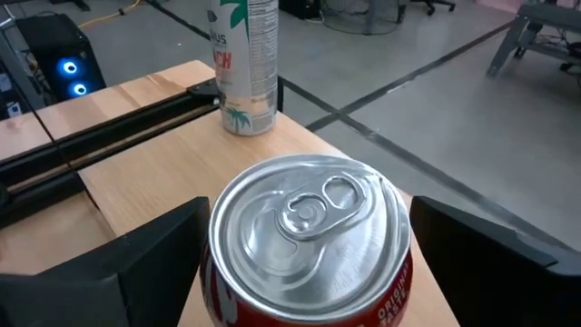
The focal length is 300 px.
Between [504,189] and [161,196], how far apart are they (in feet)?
5.530

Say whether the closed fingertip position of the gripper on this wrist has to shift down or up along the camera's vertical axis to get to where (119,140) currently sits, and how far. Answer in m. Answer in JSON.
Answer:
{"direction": "up", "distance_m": 0.043}

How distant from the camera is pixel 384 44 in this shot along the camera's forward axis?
269.4 cm

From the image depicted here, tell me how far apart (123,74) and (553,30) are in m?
3.281

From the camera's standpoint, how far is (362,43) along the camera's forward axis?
2.697 m

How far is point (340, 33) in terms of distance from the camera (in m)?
2.861

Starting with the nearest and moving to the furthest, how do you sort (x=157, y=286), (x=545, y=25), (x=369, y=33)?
1. (x=157, y=286)
2. (x=545, y=25)
3. (x=369, y=33)

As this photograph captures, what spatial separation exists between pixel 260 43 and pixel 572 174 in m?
2.005

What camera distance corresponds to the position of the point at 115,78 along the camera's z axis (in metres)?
2.065

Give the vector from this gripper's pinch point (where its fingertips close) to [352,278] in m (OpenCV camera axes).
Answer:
(0.007, 0.014, -0.027)

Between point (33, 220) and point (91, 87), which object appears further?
point (91, 87)

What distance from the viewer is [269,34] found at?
23.4 cm

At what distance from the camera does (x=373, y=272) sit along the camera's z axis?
0.272 ft

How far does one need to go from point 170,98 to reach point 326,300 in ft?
1.225

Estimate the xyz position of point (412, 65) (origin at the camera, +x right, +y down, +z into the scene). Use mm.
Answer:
(1010, -783, 2406)

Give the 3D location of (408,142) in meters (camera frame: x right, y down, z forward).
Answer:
(0.688, -0.112, 1.694)

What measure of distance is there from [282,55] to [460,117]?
142.3 cm

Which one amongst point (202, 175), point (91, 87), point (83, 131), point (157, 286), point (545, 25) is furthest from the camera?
point (545, 25)

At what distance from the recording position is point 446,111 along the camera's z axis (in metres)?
1.942

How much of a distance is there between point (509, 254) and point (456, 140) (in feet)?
6.243

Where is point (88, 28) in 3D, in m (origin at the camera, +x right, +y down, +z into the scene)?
(-1.854, -1.228, 2.700)

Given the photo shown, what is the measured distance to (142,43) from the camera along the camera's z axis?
2508mm

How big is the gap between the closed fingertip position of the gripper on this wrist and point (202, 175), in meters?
0.174

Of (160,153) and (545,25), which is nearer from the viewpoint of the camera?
(160,153)

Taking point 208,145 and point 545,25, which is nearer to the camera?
point 208,145

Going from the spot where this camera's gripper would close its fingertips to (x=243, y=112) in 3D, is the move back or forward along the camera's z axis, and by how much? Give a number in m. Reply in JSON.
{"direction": "forward", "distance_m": 0.165}

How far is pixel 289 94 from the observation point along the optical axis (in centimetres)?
202.4
